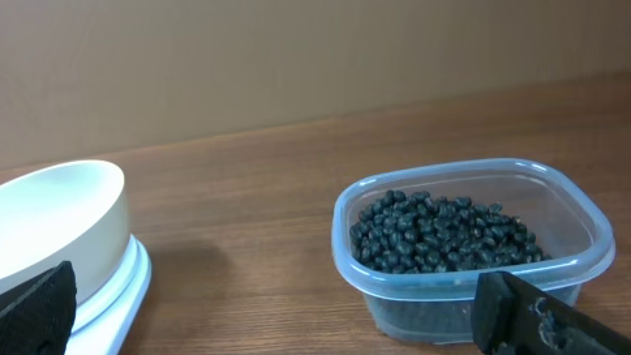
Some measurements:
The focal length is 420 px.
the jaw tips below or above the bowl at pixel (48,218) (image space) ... below
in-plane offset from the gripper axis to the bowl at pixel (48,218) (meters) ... left by 0.23, then down by 0.17
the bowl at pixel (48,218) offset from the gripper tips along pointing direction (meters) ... 0.26
